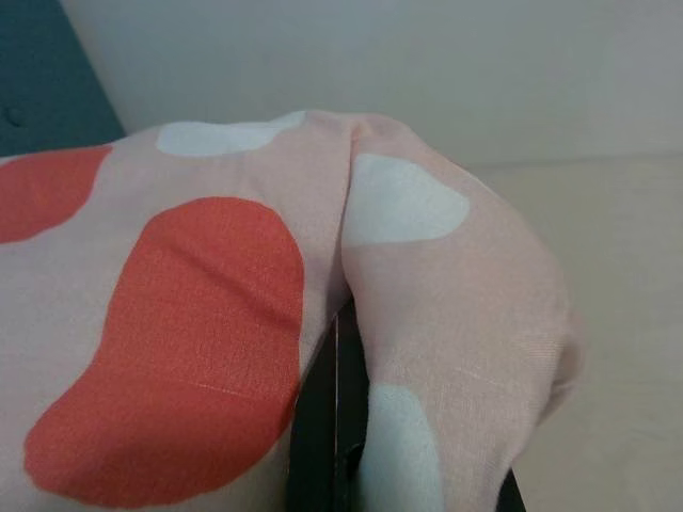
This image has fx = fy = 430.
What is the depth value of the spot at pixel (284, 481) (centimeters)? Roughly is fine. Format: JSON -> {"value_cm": 8}
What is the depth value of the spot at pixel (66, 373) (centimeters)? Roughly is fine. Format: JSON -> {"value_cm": 8}
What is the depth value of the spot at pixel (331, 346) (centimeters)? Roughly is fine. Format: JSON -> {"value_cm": 9}
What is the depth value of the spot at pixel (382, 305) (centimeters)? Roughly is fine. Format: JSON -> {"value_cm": 9}
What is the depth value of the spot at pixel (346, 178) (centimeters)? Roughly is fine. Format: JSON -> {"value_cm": 12}
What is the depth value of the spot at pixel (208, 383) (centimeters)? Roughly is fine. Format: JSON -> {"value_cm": 8}
